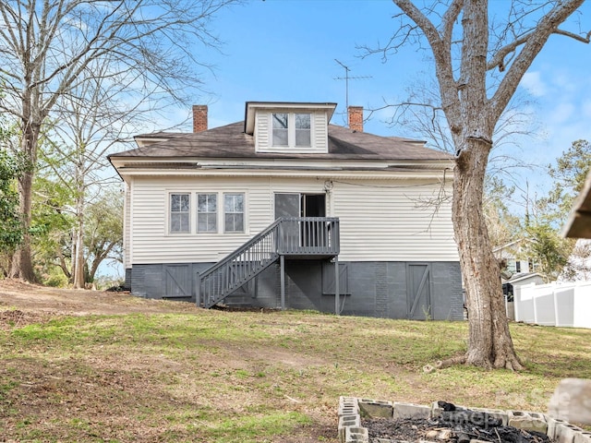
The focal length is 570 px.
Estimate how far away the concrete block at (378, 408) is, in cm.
600.8
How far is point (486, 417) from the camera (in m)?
5.531
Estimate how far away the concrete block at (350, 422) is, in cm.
532.0
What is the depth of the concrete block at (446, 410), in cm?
569.9
